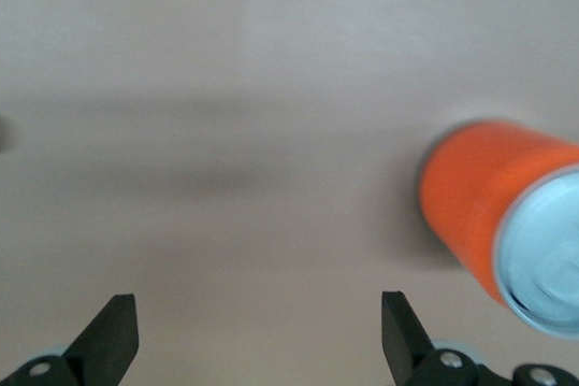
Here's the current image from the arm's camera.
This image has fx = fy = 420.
Question: do i go right to grab the can at (516,222)? Yes or no?
Answer: yes

Question: Checking: how far is the can at (516,222) from my camera right now? Reply in plain English.
Answer: Somewhere near 36.8 cm.

